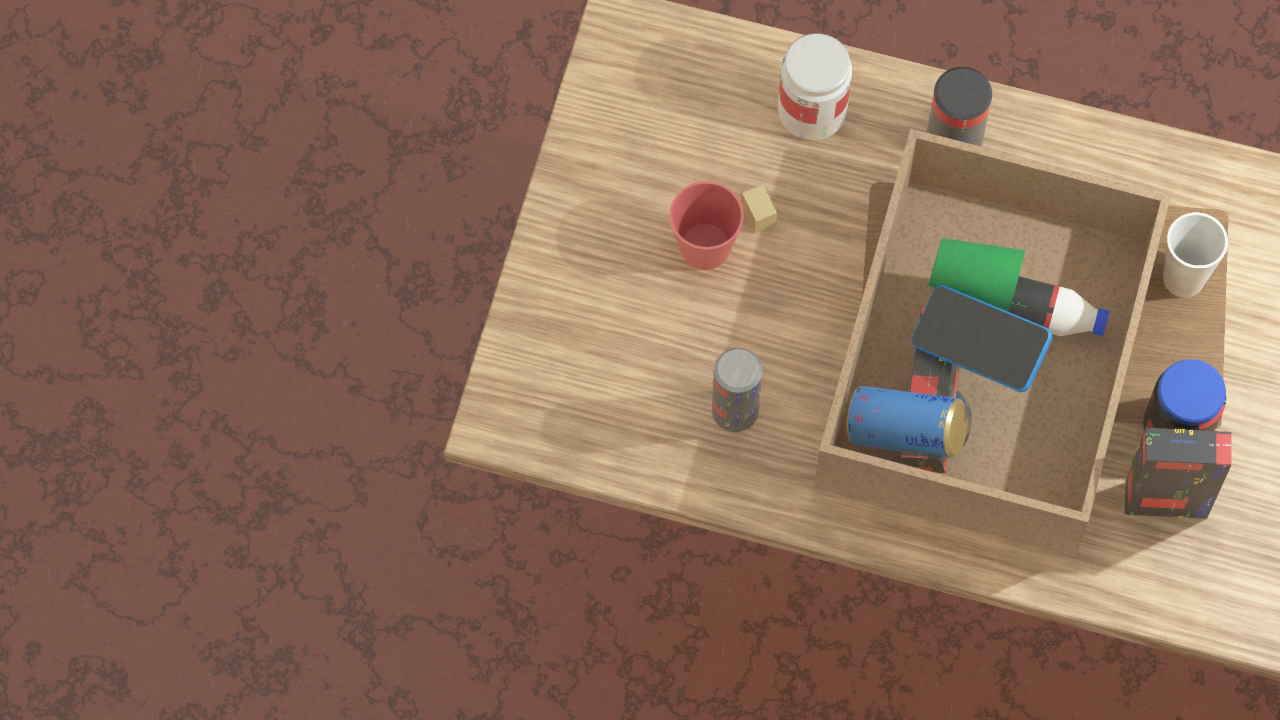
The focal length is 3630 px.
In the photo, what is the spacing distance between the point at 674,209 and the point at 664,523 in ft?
2.650

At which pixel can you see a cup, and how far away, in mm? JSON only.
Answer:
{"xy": [706, 223], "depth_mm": 4166}

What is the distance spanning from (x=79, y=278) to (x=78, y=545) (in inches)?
15.03

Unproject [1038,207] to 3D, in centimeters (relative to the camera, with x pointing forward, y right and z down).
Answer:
(415.7, 45.6, -17.5)

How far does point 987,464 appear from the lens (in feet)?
13.326

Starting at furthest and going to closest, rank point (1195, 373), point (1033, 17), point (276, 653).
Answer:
point (1033, 17) > point (276, 653) > point (1195, 373)

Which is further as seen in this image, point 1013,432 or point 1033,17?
point 1033,17

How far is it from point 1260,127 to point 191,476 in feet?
5.048

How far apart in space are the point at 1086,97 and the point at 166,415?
133.6 centimetres

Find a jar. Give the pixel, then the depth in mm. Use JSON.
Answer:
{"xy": [814, 86], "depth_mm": 4093}

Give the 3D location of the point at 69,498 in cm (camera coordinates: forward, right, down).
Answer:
(481.3, -75.6, 18.4)

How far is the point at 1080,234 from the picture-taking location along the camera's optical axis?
416.3 centimetres

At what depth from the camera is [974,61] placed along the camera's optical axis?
504.7 cm

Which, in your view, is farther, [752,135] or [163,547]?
[163,547]

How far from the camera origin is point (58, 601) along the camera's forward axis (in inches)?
187.43

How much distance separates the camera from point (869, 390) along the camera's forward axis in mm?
4007

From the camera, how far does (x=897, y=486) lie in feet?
13.051

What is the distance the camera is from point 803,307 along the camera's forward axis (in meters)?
4.134

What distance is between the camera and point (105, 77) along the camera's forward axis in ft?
16.526
